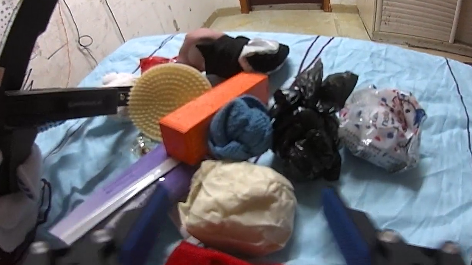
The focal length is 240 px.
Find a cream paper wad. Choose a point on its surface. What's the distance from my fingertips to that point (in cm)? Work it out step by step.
Where the fingertips would meet: at (246, 194), depth: about 12.9 cm
Cream paper wad: at (239, 208), depth: about 10.1 cm
Ahead = object depth - fingertip depth = 10.1 - 12.9 = -2.8 cm
Right of the fingertips: about -0.4 cm
Down from the fingertips: about -0.1 cm
Total distance = sqrt(ahead^2 + right^2 + down^2) = sqrt((-2.8)^2 + (-0.4)^2 + (-0.1)^2) = 2.8 cm
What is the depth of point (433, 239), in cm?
9.4
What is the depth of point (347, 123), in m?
0.13
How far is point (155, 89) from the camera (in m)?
0.18
